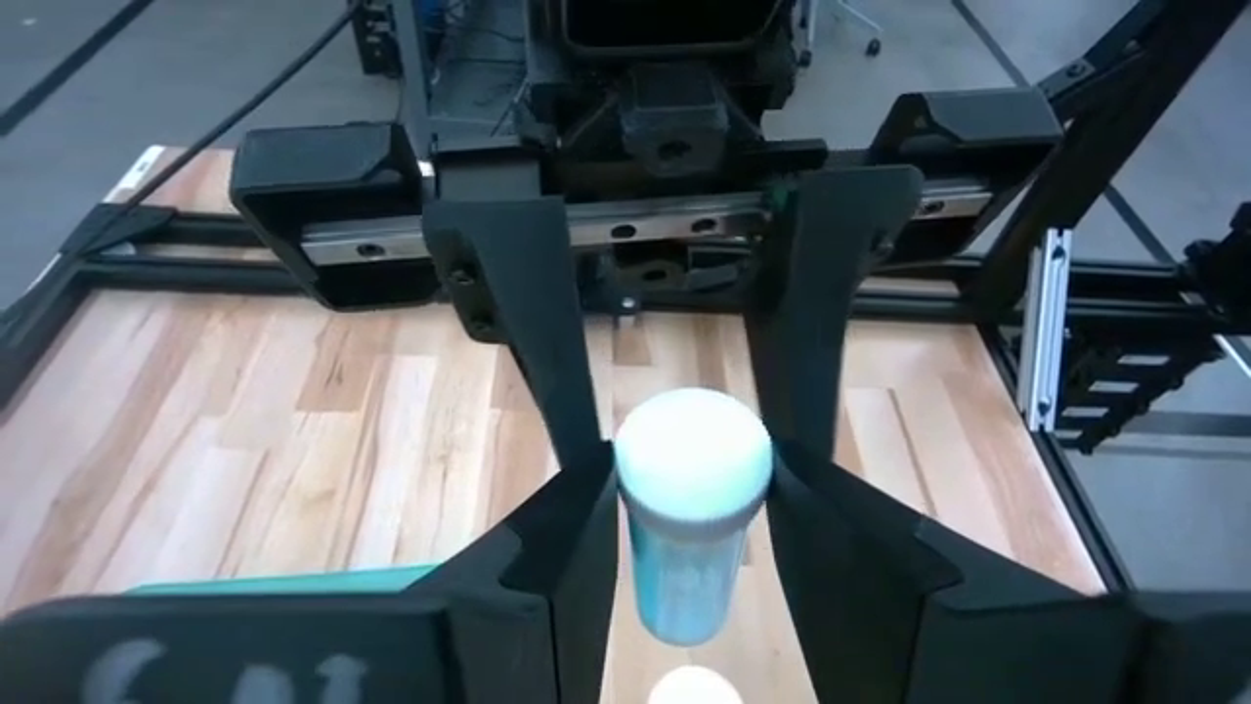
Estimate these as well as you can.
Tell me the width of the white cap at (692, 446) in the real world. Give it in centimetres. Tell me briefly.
The white cap at (692, 446) measures 2.5 cm across.
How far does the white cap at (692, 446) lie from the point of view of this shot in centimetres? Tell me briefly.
The depth at the white cap at (692, 446) is 10.1 cm.
